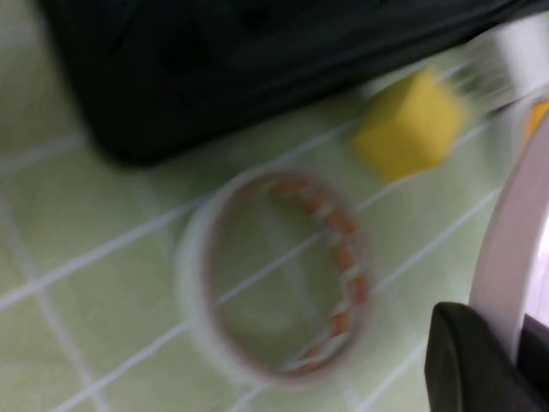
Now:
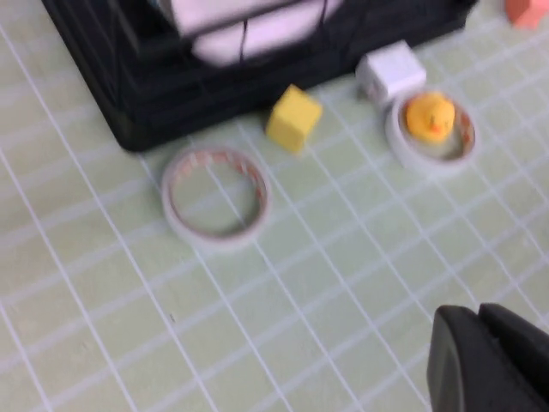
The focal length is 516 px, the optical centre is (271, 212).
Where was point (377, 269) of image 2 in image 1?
hidden
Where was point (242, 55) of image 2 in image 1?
out of view
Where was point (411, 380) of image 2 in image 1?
out of view
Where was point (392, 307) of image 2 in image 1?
out of view
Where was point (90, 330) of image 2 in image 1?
out of view
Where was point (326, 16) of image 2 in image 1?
out of view
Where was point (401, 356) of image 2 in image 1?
out of view
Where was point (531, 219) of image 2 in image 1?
out of view
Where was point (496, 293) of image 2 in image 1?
out of view
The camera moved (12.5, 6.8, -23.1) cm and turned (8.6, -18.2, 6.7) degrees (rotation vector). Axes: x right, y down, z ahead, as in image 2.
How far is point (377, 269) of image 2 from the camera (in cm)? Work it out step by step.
Same point in image 1: hidden, so can't triangulate
Depth ≈ 45.7 cm
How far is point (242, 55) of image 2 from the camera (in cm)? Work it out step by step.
Same point in image 1: out of view, so can't triangulate
Depth ≈ 45.9 cm
